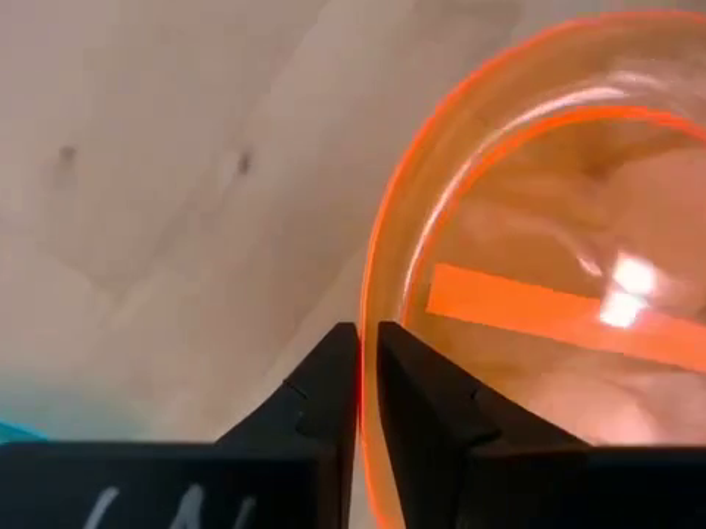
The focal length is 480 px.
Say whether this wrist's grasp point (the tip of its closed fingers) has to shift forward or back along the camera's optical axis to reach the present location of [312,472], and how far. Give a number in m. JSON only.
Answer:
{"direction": "back", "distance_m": 0.075}

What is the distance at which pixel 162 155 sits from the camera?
0.135 meters

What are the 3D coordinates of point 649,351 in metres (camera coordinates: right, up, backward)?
(0.085, -0.025, -0.141)

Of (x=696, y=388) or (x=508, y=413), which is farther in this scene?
(x=696, y=388)

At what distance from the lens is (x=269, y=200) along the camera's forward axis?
137 millimetres

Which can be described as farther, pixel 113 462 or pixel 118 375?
pixel 118 375

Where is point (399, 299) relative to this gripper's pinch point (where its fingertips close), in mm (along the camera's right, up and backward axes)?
(10, 10, -26)

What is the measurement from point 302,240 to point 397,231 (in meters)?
0.027

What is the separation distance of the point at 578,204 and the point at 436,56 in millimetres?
58

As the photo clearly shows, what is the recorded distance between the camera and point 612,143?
0.137 metres

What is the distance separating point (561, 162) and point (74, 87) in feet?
0.461

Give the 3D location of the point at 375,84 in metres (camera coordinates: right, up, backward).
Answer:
(0.006, 0.051, -0.136)

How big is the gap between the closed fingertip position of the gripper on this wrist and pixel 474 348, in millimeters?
42

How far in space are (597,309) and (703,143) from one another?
0.054 metres

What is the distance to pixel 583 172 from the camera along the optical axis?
0.450 ft

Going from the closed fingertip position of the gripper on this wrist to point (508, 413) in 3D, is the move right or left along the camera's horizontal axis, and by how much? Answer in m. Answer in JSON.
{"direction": "right", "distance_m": 0.018}

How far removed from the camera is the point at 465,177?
13.7 cm

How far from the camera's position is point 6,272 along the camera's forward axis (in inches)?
5.30

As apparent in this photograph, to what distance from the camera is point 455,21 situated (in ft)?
0.446

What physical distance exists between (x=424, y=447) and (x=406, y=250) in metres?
0.072

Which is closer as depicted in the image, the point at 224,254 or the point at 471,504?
the point at 471,504

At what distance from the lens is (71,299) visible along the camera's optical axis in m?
0.136

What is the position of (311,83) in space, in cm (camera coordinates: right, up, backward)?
(-1.2, 5.2, -13.5)

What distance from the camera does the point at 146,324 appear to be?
0.137 meters

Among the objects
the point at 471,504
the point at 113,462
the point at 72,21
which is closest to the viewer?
the point at 113,462

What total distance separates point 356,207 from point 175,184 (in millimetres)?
53

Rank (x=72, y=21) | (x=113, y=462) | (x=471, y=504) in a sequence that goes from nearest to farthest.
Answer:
(x=113, y=462) → (x=471, y=504) → (x=72, y=21)
